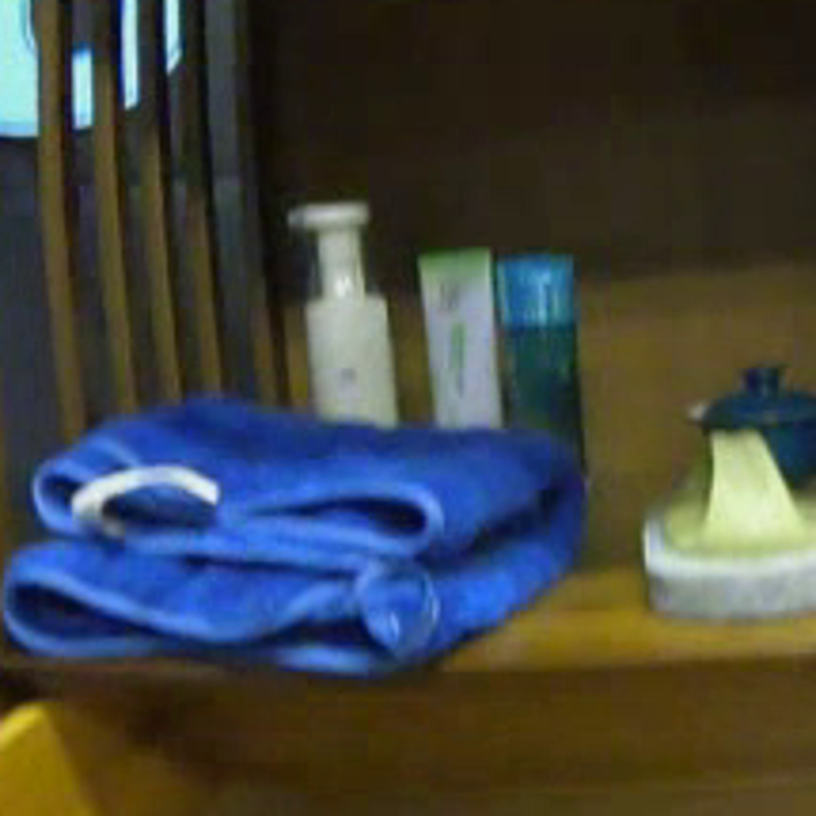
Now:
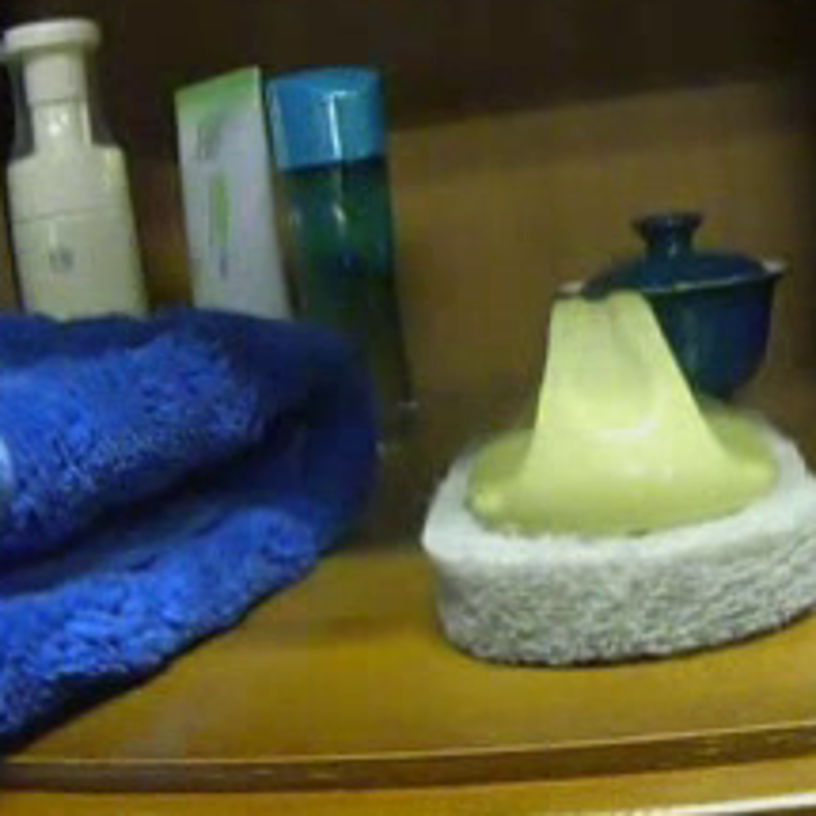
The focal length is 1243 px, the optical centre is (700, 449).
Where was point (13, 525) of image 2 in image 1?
[443, 546]
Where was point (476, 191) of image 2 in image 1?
[622, 332]
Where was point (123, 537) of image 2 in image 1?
[480, 554]
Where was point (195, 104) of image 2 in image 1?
[436, 269]
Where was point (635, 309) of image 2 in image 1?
[753, 436]
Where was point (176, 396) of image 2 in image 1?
[503, 481]
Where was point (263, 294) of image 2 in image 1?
[486, 405]
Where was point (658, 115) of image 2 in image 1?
[751, 283]
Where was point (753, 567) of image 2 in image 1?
[815, 578]
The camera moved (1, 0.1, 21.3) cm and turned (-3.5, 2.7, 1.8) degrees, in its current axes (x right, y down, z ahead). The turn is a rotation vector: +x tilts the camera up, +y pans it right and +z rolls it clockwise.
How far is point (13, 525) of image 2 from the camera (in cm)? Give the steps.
Same point in image 1: (443, 546)
Lens distortion: too large to triangulate
Estimated depth ~ 18.4 cm
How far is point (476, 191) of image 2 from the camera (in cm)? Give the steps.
Same point in image 1: (622, 332)
Lens distortion: too large to triangulate
Estimated depth ~ 49.6 cm
